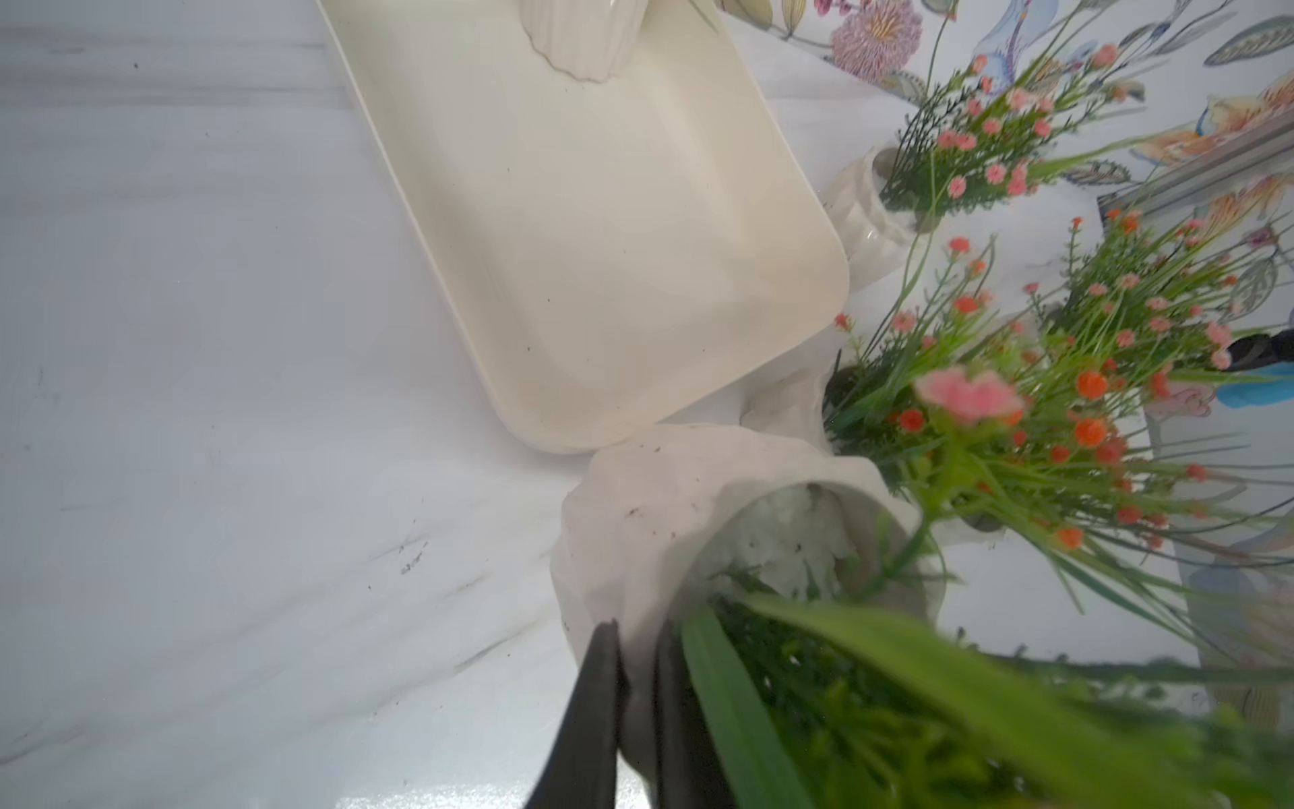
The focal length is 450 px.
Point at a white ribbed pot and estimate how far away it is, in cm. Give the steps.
Position in the image: (581, 32)
Edges: (531, 41), (635, 41)
Apparent size = 635 - 531 = 104 px
Physical size ~ 8.1 cm
Distance = focal length * physical size / apparent size = 450 * 8.1 / 104 = 35.0 cm
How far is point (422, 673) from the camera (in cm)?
24.4
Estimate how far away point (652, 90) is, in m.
0.38
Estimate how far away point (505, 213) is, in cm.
31.7
